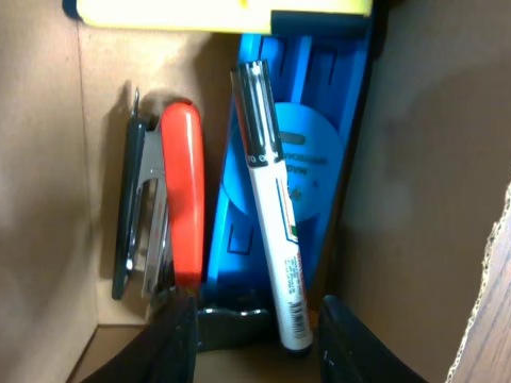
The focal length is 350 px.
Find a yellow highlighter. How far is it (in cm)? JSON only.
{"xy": [335, 17], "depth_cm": 11.5}
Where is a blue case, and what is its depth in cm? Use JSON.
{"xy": [317, 65], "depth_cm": 13.8}
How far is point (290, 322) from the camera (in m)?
0.155
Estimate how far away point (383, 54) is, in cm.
13.9
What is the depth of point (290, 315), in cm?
15.4
